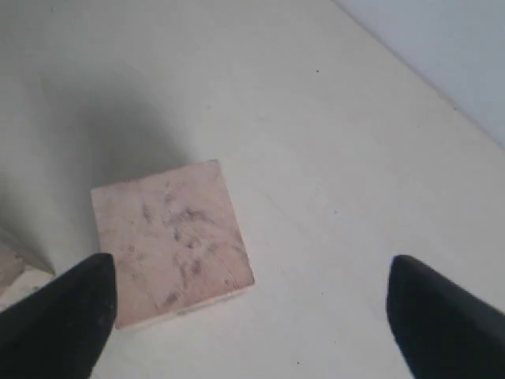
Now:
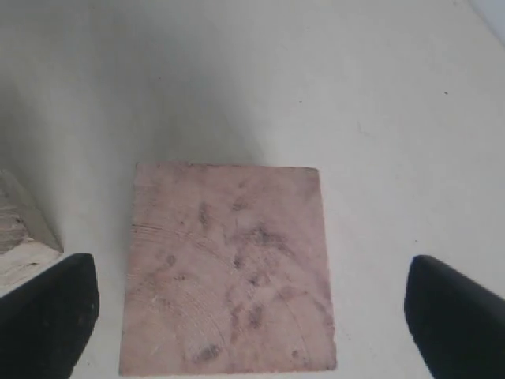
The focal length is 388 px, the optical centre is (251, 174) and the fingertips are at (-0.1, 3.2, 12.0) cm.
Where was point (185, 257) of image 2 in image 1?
[140, 244]
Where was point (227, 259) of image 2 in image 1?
[169, 237]
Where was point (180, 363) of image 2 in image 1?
[154, 310]
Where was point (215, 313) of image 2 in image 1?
[169, 273]
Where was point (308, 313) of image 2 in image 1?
[229, 254]
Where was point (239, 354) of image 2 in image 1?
[191, 293]
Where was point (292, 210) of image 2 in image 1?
[205, 192]
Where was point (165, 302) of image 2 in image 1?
[134, 276]
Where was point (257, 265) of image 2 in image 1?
[190, 235]
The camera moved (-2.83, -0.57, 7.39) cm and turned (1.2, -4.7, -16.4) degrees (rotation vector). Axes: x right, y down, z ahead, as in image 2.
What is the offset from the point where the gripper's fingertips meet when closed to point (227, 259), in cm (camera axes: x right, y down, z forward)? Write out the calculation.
Match in image 1: (169, 237)
Lens distortion: small
With the camera's turn undone = (169, 237) rotated by (-1.2, 4.7, 16.4) degrees = (186, 223)
Parallax in x = 186 - 227 = -41 px
Pixels from centre = 186 - 251 = -65 px
Depth = (focal length × move right - pixels from centre × move ahead) / parallax = (388 × (-2.83) - (-65) × 7.39) / (-41) = (-1098.04 - (-480.35)) / (-41) = -617.69 / (-41) = 15.1 cm
Right of the camera = (x - centre x) × depth / focal length = (227 - 251) × 15.1 / 388 = -0.9 cm
Down from the camera = (y - centre y) × depth / focal length = (259 - 174) × 15.1 / 388 = 3.3 cm
From the fingertips = (right, down, depth) - fingertips = (-0.9, 3.3, 15.1) - (-0.1, 3.2, 12.0) = (-0.8, 0.1, 3.1) cm
Would closing now pinch that exact spot? no
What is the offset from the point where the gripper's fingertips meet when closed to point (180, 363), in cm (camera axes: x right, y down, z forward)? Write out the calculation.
Match in image 1: (154, 310)
Lens distortion: small
With the camera's turn undone = (154, 310) rotated by (-1.2, 4.7, 16.4) degrees = (151, 288)
Parallax in y = 288 - 363 = -75 px
Pixels from centre = 288 - 174 = 114 px
Depth = (focal length × move down - pixels from centre × move ahead) / parallax = (388 × (-0.57) - 114 × 7.39) / (-75) = (-221.16 - 842.46) / (-75) = -1063.62 / (-75) = 14.2 cm
Right of the camera = (x - centre x) × depth / focal length = (180 - 251) × 14.2 / 388 = -2.6 cm
Down from the camera = (y - centre y) × depth / focal length = (363 - 174) × 14.2 / 388 = 6.9 cm
From the fingertips = (right, down, depth) - fingertips = (-2.6, 6.9, 14.2) - (-0.1, 3.2, 12.0) = (-2.5, 3.7, 2.2) cm
Would closing now pinch that exact spot? no
